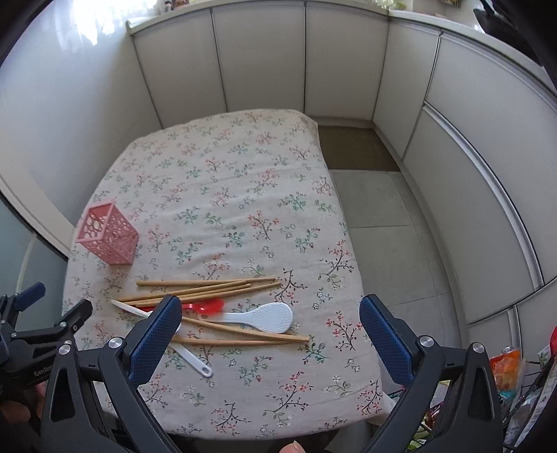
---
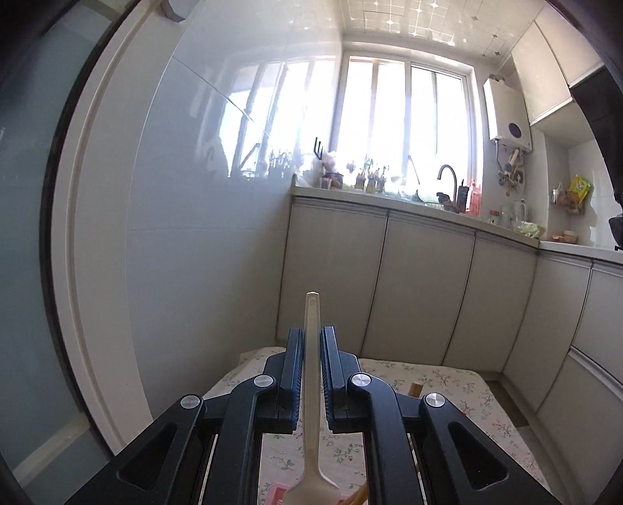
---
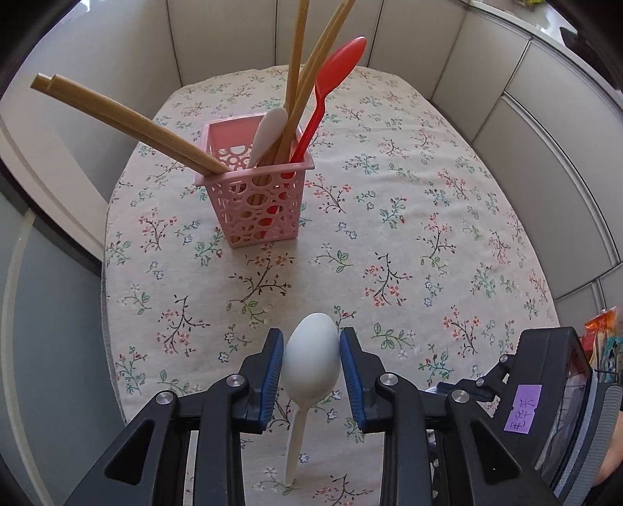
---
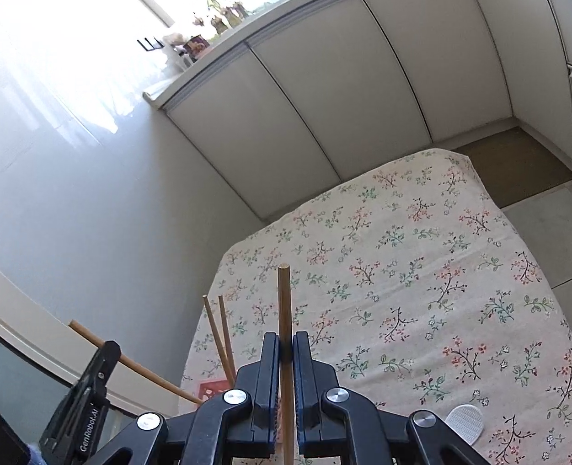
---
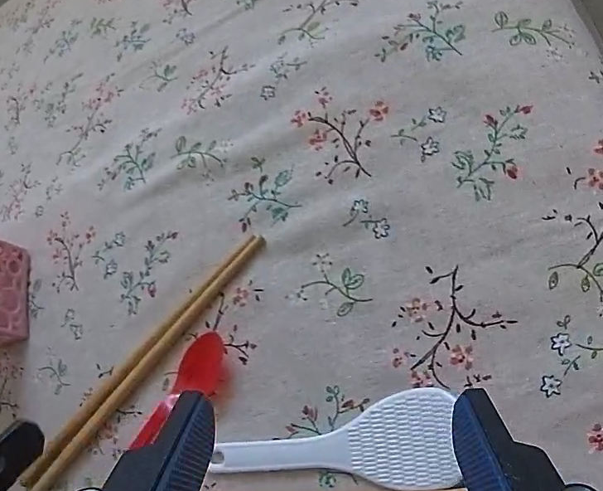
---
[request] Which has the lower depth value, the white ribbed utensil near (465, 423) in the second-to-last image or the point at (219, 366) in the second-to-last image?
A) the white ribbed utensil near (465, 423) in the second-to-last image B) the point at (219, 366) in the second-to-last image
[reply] A
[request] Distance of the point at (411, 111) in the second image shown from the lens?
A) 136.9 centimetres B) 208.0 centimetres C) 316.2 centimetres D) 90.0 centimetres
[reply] A
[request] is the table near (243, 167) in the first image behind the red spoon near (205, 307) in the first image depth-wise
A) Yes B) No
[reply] A
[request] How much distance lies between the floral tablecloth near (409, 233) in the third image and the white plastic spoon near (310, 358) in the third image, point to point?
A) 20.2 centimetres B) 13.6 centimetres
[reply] A
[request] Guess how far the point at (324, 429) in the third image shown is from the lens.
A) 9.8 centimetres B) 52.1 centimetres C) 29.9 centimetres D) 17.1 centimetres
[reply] D
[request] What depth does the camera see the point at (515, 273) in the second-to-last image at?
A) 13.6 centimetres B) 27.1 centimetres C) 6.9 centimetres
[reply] B
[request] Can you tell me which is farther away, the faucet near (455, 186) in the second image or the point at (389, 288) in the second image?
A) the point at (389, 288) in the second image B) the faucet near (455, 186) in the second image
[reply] B
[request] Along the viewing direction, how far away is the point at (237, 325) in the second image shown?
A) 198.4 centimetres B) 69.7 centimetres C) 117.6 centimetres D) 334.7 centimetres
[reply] B
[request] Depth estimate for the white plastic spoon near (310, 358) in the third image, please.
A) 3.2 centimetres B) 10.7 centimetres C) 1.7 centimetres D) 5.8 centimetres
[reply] B
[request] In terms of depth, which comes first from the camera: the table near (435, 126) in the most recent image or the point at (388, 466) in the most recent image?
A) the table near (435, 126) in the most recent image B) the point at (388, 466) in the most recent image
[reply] B
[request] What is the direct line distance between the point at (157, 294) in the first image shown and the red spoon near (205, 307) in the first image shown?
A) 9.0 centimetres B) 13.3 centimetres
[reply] A
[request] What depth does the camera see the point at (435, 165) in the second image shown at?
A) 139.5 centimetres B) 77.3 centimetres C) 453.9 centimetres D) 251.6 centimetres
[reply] A
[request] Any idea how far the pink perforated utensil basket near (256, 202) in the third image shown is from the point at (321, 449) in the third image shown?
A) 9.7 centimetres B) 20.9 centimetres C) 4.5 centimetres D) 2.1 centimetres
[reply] B
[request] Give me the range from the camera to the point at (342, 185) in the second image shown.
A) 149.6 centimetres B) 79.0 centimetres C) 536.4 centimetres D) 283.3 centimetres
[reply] A
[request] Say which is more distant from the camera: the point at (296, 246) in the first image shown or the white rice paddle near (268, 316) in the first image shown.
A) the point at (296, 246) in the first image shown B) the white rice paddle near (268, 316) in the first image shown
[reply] A
